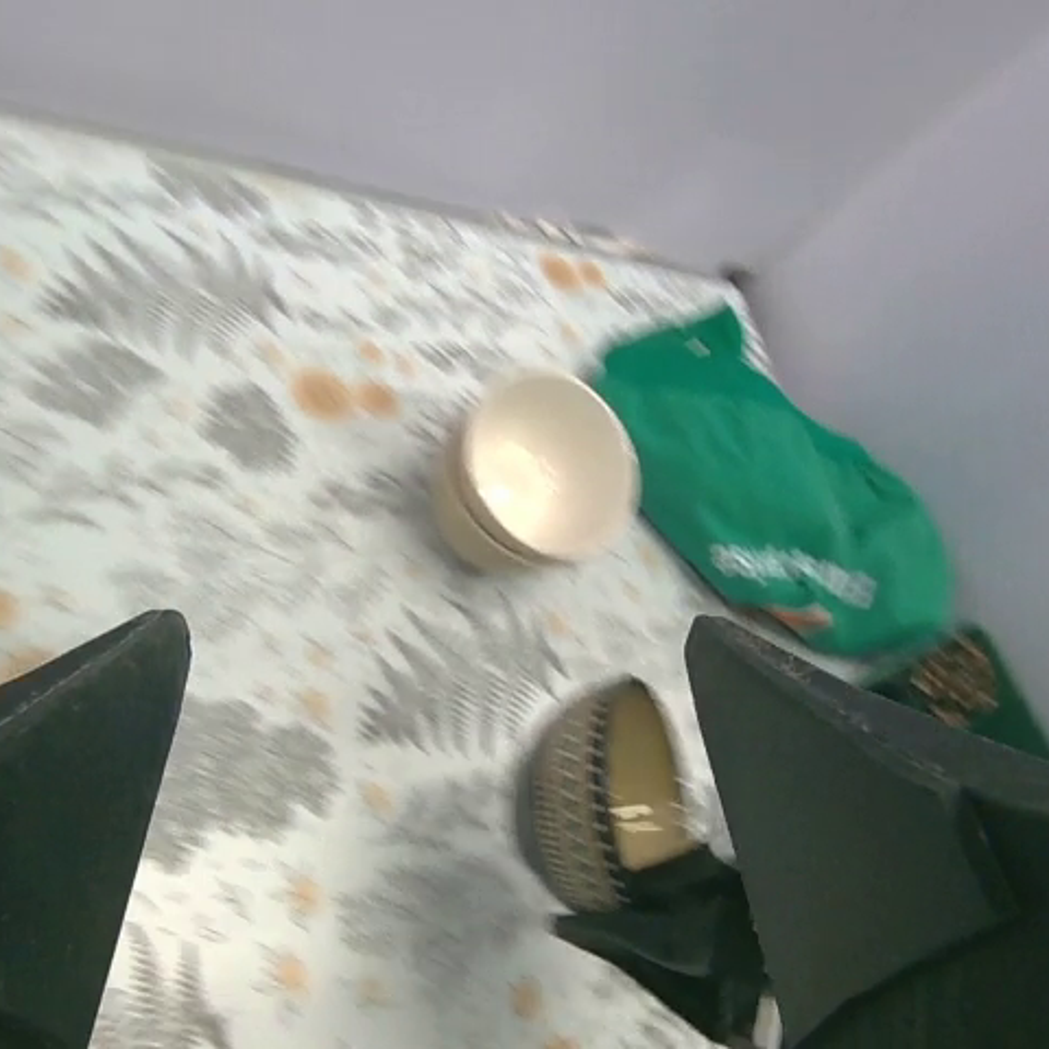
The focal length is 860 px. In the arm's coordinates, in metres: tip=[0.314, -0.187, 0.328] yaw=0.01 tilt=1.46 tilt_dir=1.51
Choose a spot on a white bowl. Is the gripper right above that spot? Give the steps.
White bowl: pixel (551, 475)
Spot straight below the gripper: (95, 890)
Offset right in the picture ~ 0.218 m
Offset up in the picture ~ 0.262 m
Picture right, in the arm's axes = (cos(yaw), sin(yaw)) = (cos(0.01), sin(0.01)) = (1.000, 0.010)
Picture up, in the arm's axes = (-sin(yaw), cos(yaw)) = (-0.010, 1.000)
Move = offset right * picture right + offset up * picture up = 0.218 * (1.000, 0.010) + 0.262 * (-0.010, 1.000) = (0.215, 0.264) m
Goal = tip + move = (0.314, -0.187) + (0.215, 0.264) = (0.529, 0.077) m
Distance to move = sqrt(0.215**2 + 0.264**2) = 0.340 m
Lined up (within 0.02 m)? 0.340 >= 0.02, so no
